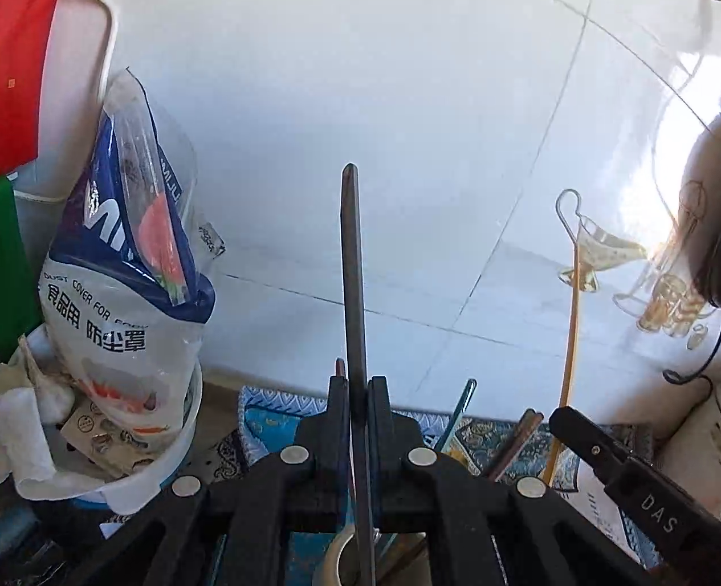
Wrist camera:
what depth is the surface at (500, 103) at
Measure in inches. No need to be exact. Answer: That's 8 in.
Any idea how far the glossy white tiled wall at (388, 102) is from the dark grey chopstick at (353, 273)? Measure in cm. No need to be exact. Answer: 14 cm or so.
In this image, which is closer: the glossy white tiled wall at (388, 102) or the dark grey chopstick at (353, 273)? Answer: The dark grey chopstick, by the look of it.
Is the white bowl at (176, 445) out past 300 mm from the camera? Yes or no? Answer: No.
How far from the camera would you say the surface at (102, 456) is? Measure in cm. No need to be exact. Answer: About 20 cm.
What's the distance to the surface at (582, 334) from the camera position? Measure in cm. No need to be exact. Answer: 31 cm or so.
